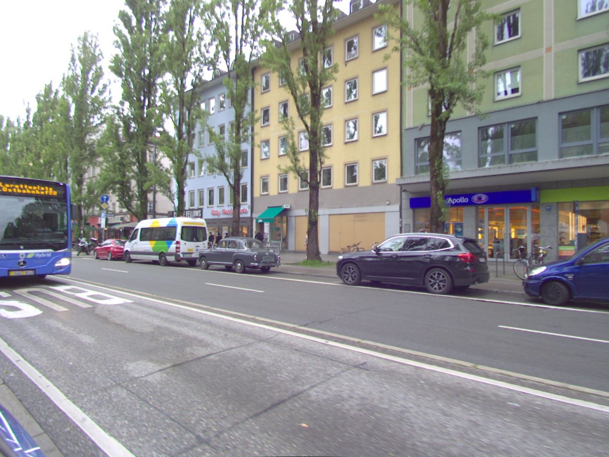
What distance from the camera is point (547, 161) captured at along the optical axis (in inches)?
657

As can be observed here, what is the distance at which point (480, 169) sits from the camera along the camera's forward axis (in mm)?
18466

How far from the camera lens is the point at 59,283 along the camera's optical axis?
11.3 metres

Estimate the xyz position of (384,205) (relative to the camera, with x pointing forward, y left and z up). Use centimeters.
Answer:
(2423, -511, 143)

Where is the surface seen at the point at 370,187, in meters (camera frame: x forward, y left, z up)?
(24.94, -4.35, 2.58)

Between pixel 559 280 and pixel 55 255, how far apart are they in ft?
43.2

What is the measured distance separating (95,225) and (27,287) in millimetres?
52933

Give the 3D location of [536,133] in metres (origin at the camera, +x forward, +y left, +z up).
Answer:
(18.62, -11.38, 4.51)

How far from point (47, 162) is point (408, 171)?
49680 mm

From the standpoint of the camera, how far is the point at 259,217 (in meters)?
30.3

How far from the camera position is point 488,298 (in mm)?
9686

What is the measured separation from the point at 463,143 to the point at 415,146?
2.91 metres

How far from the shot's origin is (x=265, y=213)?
30691 mm

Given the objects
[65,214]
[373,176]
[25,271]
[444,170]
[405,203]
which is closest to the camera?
[25,271]

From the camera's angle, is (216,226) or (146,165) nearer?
(146,165)

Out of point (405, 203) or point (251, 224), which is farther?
point (251, 224)

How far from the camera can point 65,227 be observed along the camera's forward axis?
11204mm

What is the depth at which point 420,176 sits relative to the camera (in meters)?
20.5

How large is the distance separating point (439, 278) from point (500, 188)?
1173 centimetres

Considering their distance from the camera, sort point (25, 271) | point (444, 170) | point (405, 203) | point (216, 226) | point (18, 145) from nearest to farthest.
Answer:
point (25, 271) < point (444, 170) < point (405, 203) < point (216, 226) < point (18, 145)

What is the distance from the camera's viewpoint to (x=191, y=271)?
17.6 m

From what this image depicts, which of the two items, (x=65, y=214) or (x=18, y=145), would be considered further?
(x=18, y=145)

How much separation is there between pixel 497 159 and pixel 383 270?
12.5 m
